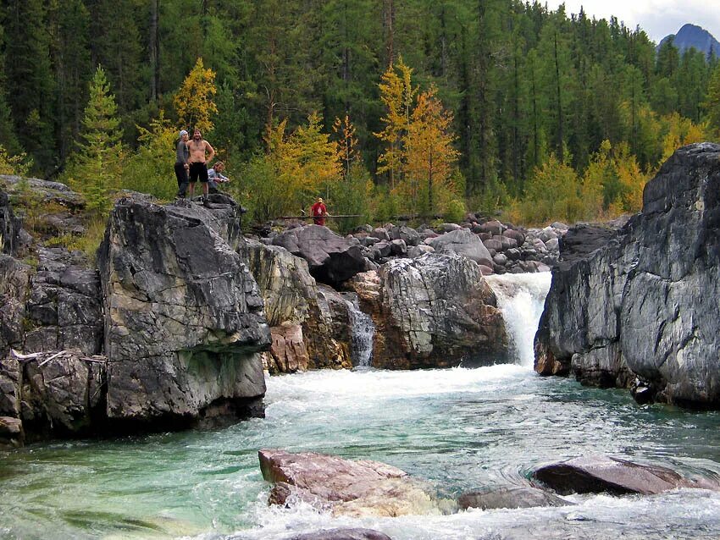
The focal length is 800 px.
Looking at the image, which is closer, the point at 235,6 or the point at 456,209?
the point at 456,209

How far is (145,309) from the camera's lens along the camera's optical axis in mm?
12977

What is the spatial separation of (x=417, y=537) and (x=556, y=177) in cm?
3781

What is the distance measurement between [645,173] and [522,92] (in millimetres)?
12510

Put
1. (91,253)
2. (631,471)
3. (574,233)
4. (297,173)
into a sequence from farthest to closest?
1. (297,173)
2. (574,233)
3. (91,253)
4. (631,471)

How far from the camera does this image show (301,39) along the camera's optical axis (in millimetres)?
43875

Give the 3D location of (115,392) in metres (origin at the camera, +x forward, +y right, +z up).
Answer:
(12.37, -3.80, -1.90)

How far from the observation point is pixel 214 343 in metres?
13.3

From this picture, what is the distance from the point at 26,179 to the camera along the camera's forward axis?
2086cm

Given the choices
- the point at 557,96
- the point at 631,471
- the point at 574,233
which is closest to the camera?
the point at 631,471

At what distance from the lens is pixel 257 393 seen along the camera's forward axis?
14.0m

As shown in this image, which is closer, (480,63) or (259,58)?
(259,58)

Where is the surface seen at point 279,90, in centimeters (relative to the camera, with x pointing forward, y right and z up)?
(4084, -411, 924)

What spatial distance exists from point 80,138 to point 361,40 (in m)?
18.9

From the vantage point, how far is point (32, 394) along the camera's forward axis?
12141mm

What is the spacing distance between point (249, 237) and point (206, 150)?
18.0 feet

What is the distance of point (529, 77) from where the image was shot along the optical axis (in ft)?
193

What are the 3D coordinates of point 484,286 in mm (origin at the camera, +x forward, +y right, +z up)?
(23031, 3593, -478)

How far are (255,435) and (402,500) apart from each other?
14.6 ft

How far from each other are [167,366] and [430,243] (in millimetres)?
16480

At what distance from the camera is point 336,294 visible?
21656 millimetres

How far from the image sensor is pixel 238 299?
1388 cm

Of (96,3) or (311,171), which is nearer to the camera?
(311,171)
